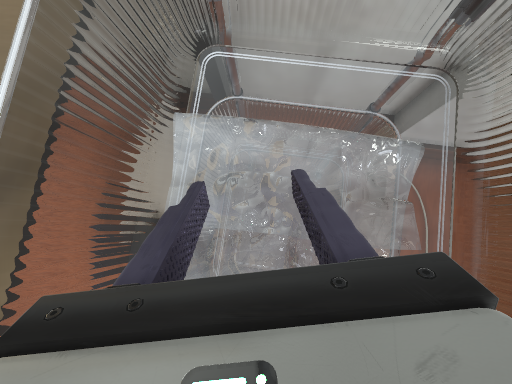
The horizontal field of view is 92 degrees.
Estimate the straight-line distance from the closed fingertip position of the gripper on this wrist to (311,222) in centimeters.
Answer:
8.1

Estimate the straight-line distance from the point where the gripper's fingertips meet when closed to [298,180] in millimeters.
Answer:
47

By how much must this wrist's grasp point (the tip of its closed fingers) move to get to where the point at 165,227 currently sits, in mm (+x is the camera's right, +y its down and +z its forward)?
(-44, 22, -73)

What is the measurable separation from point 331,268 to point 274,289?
19 mm

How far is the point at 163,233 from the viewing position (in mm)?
129

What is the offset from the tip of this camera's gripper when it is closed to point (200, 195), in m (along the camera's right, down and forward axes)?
(-0.036, 0.005, -0.025)

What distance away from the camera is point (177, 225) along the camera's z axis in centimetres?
13.7

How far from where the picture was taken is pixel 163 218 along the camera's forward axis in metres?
0.146

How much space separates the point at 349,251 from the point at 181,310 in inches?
2.56

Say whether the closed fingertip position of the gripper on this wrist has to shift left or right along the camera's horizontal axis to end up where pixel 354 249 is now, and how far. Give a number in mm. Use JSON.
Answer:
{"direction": "right", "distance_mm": 45}

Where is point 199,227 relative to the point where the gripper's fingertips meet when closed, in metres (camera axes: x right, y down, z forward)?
(-0.033, 0.027, -0.038)

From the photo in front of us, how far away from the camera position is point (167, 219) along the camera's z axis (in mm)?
144

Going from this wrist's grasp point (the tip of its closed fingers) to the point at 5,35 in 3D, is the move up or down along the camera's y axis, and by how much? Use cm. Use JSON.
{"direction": "up", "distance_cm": 7.4}

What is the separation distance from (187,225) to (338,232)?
0.086m

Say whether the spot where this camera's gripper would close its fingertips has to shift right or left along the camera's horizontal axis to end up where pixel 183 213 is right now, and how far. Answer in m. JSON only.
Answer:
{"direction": "left", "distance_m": 0.039}

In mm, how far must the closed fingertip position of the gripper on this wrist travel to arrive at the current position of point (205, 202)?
38

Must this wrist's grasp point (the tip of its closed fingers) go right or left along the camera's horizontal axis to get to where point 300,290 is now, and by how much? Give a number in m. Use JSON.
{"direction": "right", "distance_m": 0.018}

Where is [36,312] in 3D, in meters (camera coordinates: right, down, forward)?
(-0.065, 0.036, 0.073)
